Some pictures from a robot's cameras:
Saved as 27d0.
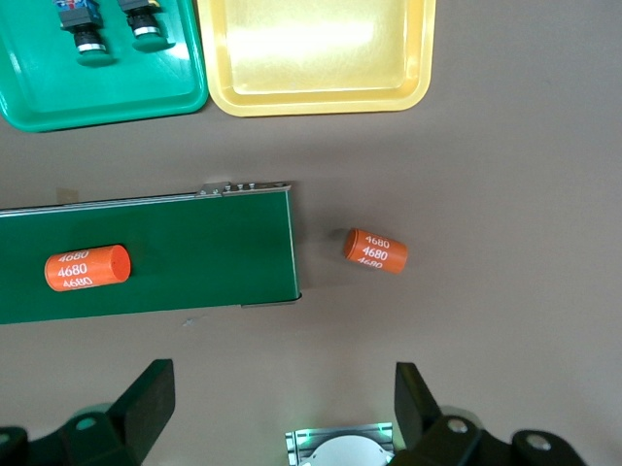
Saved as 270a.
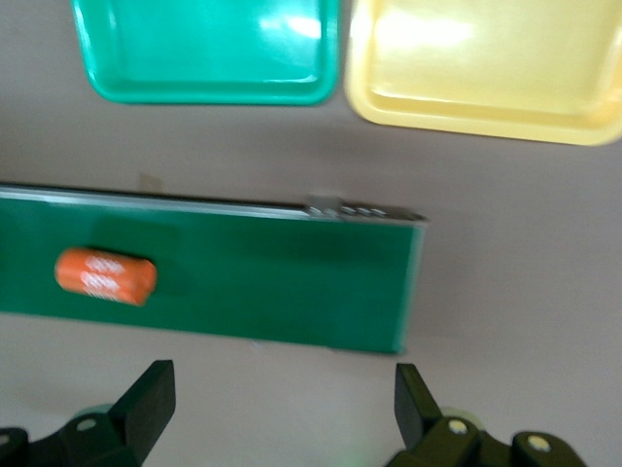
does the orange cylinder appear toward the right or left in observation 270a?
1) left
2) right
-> 1)
